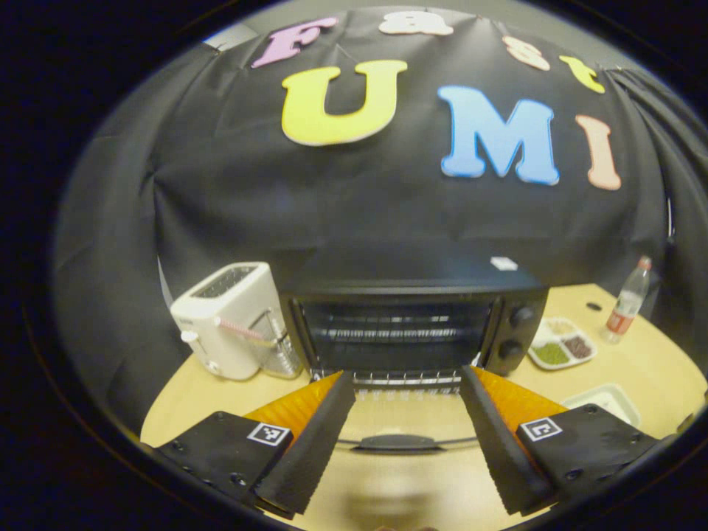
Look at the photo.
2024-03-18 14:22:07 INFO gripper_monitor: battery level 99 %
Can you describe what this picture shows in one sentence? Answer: A fisheye view past two gripper fingers shows a black toaster oven on a light wooden table, with a white toaster, a divided dish of small foods and a bottle around it, and colorful letters on a black curtain behind.
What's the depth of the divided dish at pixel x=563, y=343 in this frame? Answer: Approx. 31.0cm.
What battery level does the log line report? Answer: 99 %
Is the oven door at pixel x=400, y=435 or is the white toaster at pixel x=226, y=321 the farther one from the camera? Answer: The white toaster.
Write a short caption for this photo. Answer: A gripper faces a toaster oven on a table beneath colorful letters.
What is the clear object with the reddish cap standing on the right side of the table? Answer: A plastic bottle
